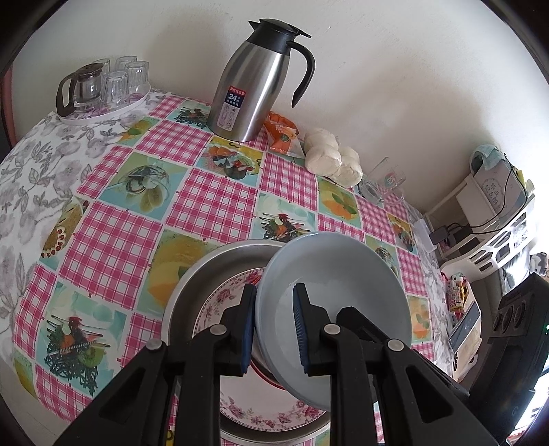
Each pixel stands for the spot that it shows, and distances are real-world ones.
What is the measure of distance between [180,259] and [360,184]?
0.49 m

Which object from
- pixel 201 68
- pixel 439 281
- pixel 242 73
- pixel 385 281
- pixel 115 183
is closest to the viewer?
pixel 385 281

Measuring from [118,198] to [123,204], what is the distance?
0.049 feet

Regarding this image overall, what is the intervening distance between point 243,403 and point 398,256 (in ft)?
1.54

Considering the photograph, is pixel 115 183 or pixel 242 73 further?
pixel 242 73

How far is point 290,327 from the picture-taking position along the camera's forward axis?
0.14m

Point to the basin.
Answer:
(202, 274)

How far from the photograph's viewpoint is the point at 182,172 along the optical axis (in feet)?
1.03

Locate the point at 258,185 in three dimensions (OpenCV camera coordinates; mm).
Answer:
(-27, -91, 371)

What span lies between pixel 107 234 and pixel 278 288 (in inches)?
9.36

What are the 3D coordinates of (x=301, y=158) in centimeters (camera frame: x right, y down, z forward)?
(6.7, -18.9, 48.3)

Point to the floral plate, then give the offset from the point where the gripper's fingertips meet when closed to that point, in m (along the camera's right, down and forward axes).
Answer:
[219, 301], offset (-0.054, 0.031, 0.069)

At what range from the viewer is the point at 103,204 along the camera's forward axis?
0.23 meters

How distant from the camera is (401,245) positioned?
1.595ft

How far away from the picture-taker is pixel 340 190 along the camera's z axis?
1.564 feet

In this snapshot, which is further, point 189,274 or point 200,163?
point 200,163

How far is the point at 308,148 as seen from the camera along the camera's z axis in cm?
44.6

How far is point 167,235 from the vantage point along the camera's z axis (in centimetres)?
25.4

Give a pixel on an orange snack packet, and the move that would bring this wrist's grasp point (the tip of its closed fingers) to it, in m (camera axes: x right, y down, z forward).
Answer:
[282, 132], offset (0.020, -0.264, 0.295)

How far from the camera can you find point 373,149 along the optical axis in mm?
562

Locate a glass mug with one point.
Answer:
(384, 184)

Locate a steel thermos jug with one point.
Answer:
(254, 86)
